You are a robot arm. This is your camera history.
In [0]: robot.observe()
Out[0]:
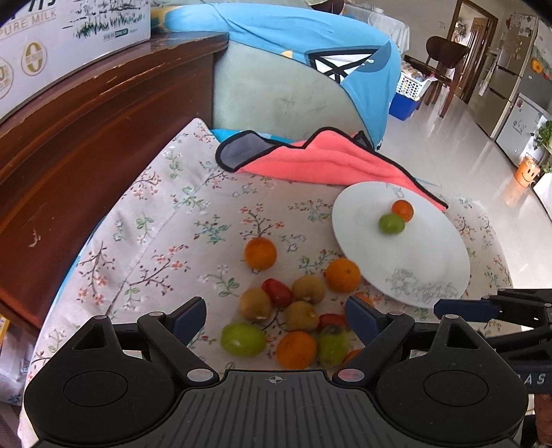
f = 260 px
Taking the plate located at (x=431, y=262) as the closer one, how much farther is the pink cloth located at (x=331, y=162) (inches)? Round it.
3 inches.
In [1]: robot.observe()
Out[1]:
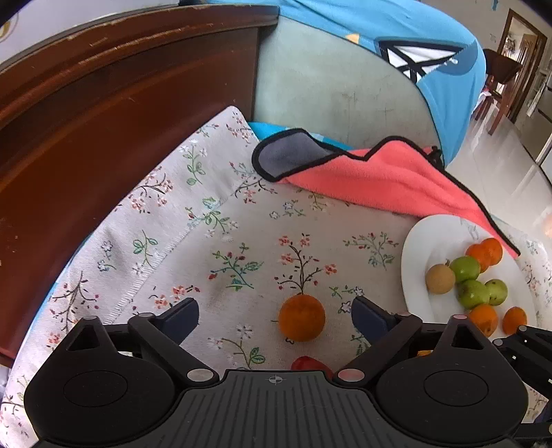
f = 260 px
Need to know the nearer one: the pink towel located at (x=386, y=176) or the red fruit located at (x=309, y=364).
The red fruit.
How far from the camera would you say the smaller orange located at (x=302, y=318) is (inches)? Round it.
6 inches.
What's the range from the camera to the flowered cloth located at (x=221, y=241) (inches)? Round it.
8 inches.
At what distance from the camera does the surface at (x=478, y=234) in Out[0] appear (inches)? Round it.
14 inches.
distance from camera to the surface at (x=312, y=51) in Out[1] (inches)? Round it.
11 inches.
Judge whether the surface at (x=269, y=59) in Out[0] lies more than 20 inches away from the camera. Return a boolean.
False
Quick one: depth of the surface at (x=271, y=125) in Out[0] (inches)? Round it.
17 inches.
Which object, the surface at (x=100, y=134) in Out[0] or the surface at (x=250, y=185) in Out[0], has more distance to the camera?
The surface at (x=250, y=185) in Out[0].
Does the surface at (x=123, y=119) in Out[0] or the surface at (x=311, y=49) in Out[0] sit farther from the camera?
The surface at (x=311, y=49) in Out[0].
